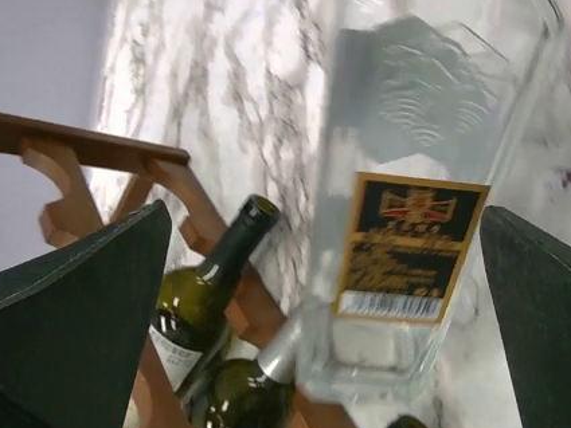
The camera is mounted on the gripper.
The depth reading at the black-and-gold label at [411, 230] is 17.8 centimeters.
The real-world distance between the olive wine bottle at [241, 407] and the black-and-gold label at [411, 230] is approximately 23.3 centimeters.
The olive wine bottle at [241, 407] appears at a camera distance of 34.1 centimeters.
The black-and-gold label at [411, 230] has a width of 4.3 centimeters.
